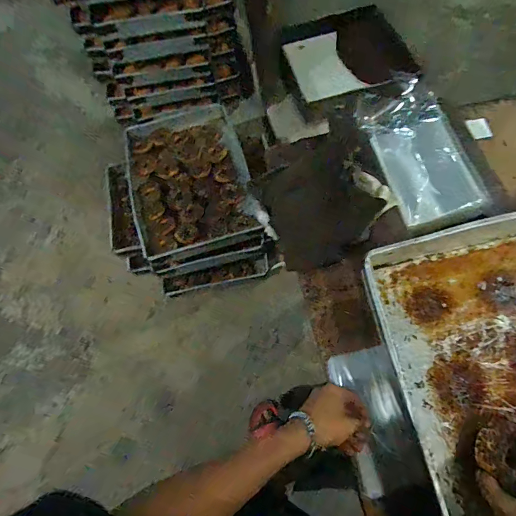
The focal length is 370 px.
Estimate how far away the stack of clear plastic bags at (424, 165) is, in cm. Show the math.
Endpoints: (396, 82), (460, 223)
Physical size ≈ 26.7 cm
Size in pixels = √((460 - 396)² + (223 - 82)²) = 155 px
Depth = focal length · physical size / size in pixels = 370 · 26.7 / 155 = 63.7 cm
